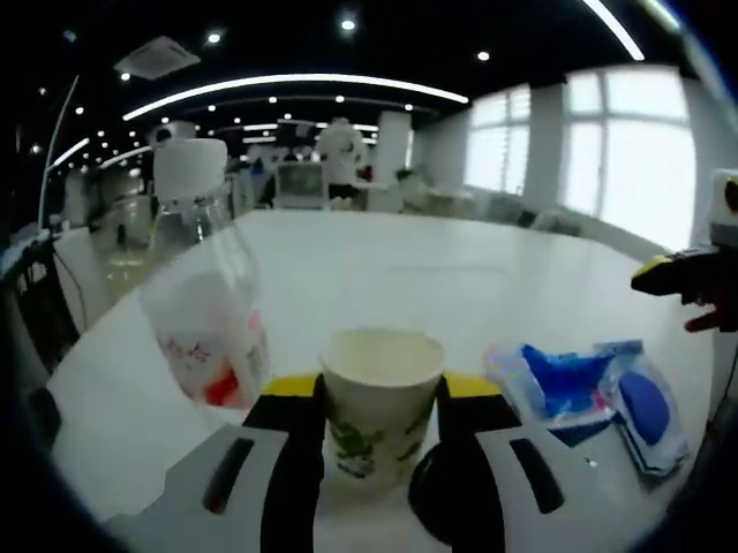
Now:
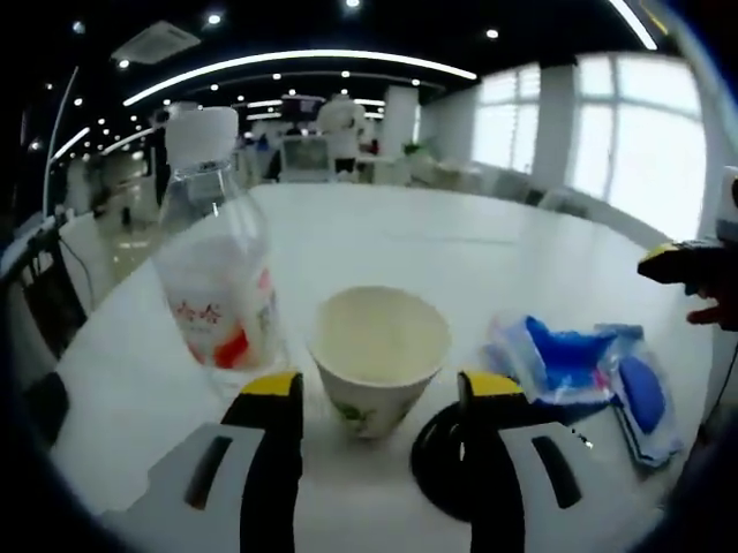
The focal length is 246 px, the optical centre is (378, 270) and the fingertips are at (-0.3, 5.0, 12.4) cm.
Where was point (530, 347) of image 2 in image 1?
[527, 376]
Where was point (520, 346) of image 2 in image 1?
[517, 375]
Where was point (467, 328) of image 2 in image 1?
[463, 359]
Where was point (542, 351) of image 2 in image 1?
[540, 379]
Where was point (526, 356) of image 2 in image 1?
[523, 385]
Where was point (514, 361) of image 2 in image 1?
[512, 391]
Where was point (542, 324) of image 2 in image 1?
[539, 351]
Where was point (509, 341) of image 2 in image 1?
[505, 371]
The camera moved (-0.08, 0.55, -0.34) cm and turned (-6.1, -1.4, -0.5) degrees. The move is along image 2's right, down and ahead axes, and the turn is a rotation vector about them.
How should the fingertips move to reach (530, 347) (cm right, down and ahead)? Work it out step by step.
Match in image 1: (527, 376)
Lens distortion: too large to triangulate
Depth ≈ 14.2 cm
Right of the camera ≈ 10.7 cm
Down from the camera ≈ 5.4 cm
Offset = (right, down, depth) - fingertips = (10.7, 5.4, 14.2) - (-0.3, 5.0, 12.4) = (11.0, 0.4, 1.8) cm
Is that point where the fingertips would close? no
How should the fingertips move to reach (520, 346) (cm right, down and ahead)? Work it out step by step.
Match in image 1: (517, 375)
Lens distortion: too large to triangulate
Depth ≈ 14.9 cm
Right of the camera ≈ 10.2 cm
Down from the camera ≈ 5.5 cm
Offset = (right, down, depth) - fingertips = (10.2, 5.5, 14.9) - (-0.3, 5.0, 12.4) = (10.5, 0.5, 2.5) cm
Is that point where the fingertips would close? no
